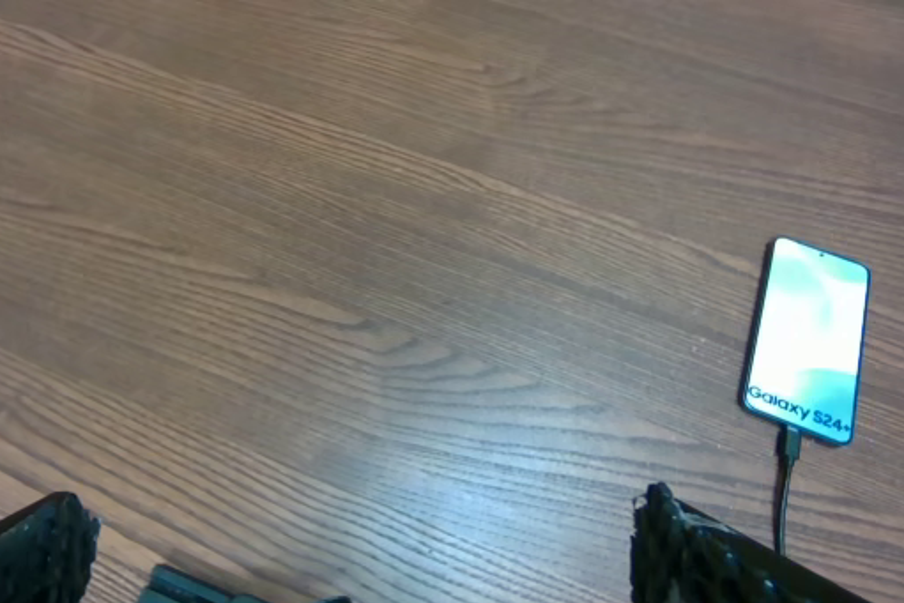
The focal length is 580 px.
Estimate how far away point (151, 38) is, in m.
0.54
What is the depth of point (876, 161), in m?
0.51
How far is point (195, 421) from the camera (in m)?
0.40
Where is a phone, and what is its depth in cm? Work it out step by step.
Location: (809, 329)
Edge pixels: (754, 330), (862, 351)
Span in pixels = √((862 - 754)² + (351 - 330)²) = 110 px
Actual span ≈ 7.8 cm
Depth = focal length × actual span / span in pixels = 580 × 7.8 / 110 = 41.1 cm
